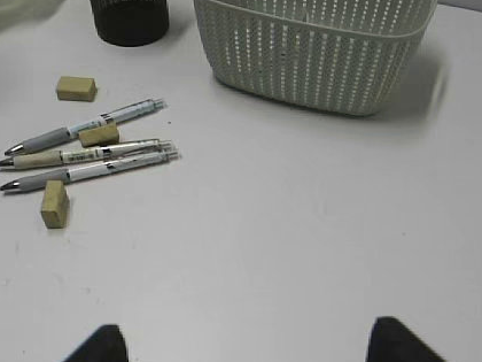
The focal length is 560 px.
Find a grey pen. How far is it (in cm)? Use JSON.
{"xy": [59, 136], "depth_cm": 48.7}
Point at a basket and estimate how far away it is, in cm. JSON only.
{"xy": [334, 52], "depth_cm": 46.1}
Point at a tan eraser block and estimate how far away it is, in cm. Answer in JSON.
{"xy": [55, 203], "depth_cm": 42.0}
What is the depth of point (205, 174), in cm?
47.2
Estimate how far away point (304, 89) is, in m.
0.50
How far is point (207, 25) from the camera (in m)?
0.49
